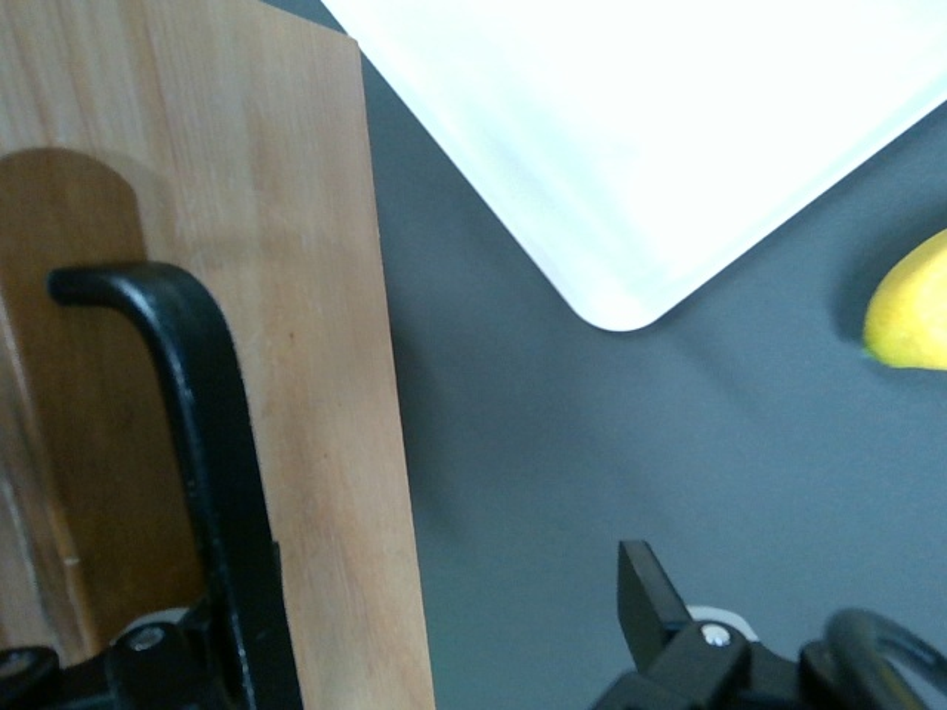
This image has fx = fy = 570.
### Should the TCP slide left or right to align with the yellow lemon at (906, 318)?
Right

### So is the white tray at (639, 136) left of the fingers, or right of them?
Right

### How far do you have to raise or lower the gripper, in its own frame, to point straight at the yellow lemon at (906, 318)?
57 millimeters up

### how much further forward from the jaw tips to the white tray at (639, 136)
168 millimeters

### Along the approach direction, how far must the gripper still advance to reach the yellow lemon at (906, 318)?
95 millimeters

